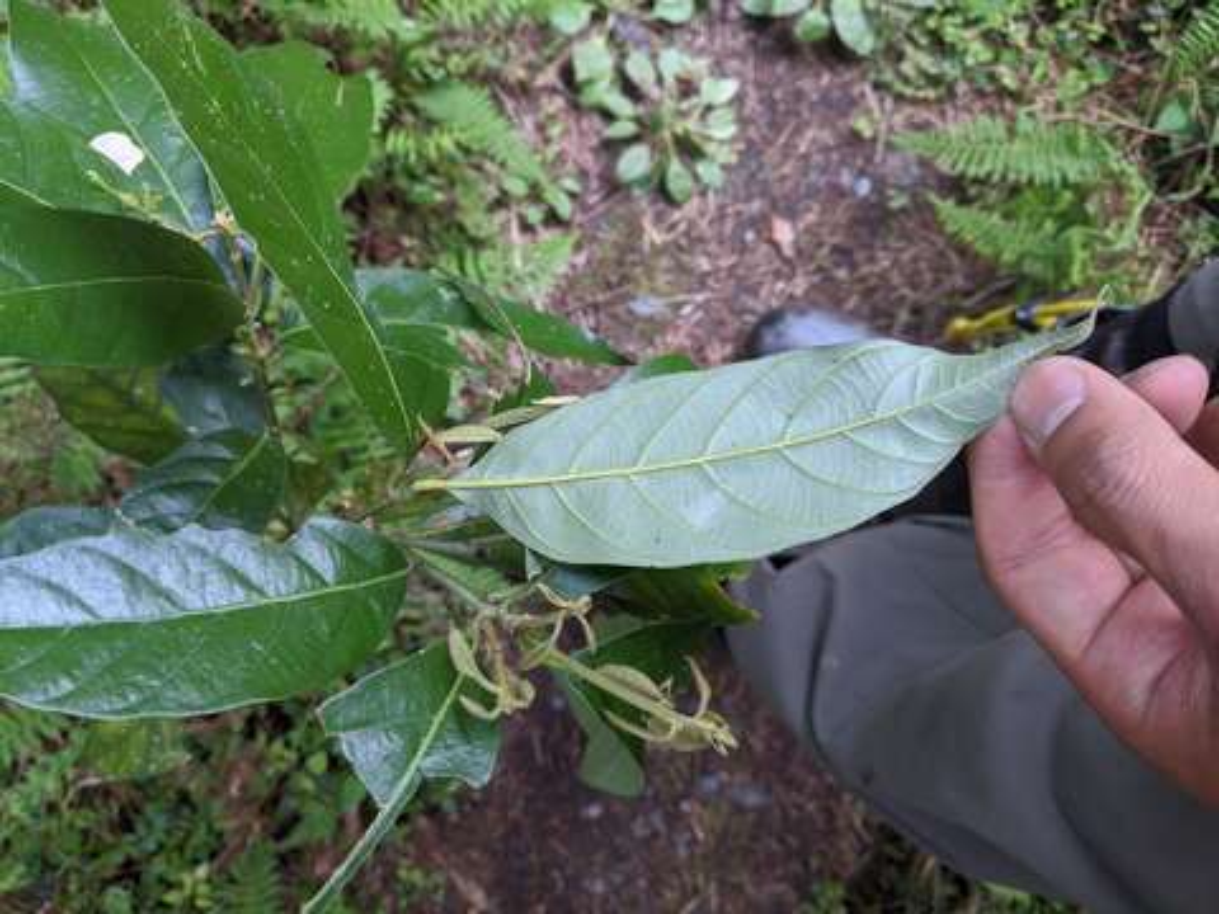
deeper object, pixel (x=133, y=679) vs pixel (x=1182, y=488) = pixel (x=1182, y=488)
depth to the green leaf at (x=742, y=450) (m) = 0.359
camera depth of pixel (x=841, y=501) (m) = 0.355
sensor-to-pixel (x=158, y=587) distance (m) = 0.348
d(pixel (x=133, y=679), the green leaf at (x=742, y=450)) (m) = 0.133
